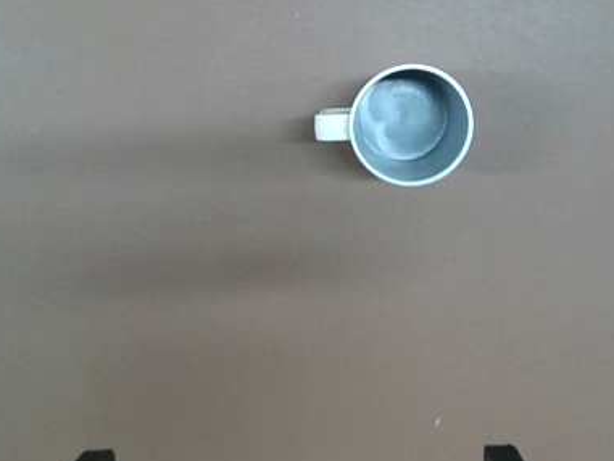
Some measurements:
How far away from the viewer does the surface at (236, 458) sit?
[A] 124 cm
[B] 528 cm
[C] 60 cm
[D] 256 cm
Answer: [C] 60 cm
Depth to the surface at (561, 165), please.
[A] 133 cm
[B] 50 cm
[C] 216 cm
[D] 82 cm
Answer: [B] 50 cm
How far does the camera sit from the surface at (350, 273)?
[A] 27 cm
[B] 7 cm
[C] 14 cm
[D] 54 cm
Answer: [D] 54 cm
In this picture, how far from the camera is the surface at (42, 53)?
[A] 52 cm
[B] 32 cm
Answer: [A] 52 cm
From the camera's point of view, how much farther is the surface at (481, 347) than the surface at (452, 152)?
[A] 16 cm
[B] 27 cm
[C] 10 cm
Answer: [C] 10 cm
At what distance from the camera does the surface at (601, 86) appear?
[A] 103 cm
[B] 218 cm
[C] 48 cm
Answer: [C] 48 cm
